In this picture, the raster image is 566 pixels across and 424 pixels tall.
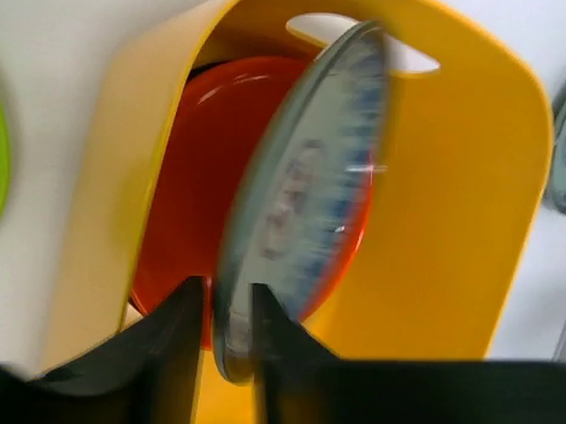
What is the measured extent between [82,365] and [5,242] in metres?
0.160

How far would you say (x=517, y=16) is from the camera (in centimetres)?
39.2

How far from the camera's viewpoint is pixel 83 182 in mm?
203

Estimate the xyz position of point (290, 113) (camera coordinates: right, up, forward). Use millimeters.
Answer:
(2, 30, 146)

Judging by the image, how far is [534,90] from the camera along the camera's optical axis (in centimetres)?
22.2

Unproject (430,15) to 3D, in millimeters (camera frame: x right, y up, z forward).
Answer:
(52, 70, 177)

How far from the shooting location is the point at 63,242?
0.727 feet

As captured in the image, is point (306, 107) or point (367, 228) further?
point (367, 228)

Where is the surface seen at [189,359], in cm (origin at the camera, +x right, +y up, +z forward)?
(-2.5, -3.9, 12.1)

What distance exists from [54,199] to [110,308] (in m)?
0.105

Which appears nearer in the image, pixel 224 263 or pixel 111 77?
pixel 224 263

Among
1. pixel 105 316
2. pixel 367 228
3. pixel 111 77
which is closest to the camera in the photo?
pixel 105 316

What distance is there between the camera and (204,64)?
0.733 feet

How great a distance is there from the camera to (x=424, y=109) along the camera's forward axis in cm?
27.6

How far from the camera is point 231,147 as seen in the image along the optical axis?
0.740 ft

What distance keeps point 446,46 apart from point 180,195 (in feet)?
0.425

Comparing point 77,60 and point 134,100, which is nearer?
point 134,100

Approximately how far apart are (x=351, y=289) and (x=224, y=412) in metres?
0.123

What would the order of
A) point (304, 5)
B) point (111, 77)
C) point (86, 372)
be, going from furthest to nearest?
point (111, 77), point (304, 5), point (86, 372)

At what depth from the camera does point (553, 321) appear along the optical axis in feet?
2.027

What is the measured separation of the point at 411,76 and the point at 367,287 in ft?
0.468

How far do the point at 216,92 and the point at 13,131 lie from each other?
0.295 ft

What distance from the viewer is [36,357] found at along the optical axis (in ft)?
0.746
